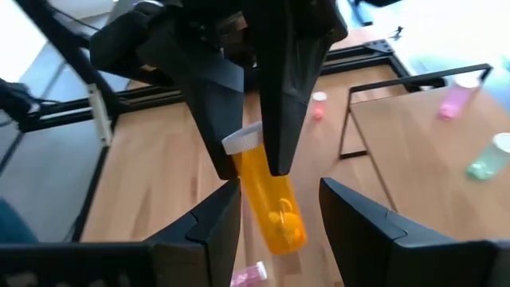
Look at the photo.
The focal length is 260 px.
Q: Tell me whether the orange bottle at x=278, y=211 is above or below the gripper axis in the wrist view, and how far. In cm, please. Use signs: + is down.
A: 2.0
